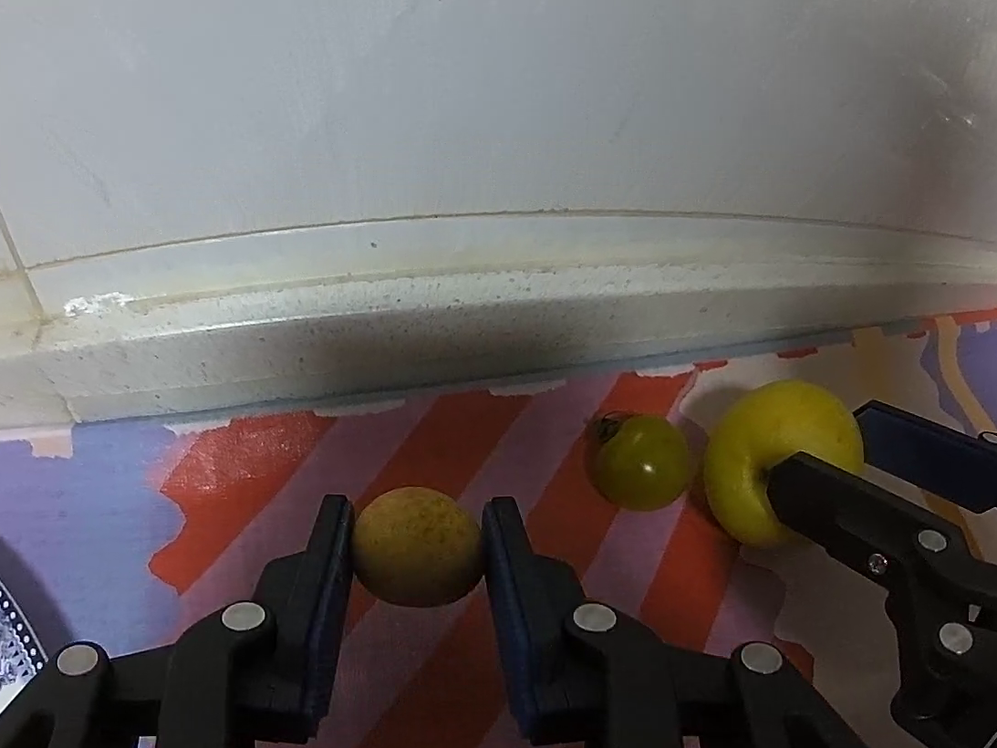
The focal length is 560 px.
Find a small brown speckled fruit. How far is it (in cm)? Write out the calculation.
Position in the image: (416, 547)
Edge pixels: (417, 487), (417, 606)
Size in pixels = 606 − 487 = 119 px
Real size ≈ 2.4 cm
Depth = focal length × real size / size in pixels = 560 × 2.4 / 119 = 11.3 cm
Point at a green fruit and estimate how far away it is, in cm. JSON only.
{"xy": [639, 461], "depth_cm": 14.5}
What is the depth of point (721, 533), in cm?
14.9
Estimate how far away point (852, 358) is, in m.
0.189
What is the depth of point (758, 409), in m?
0.133
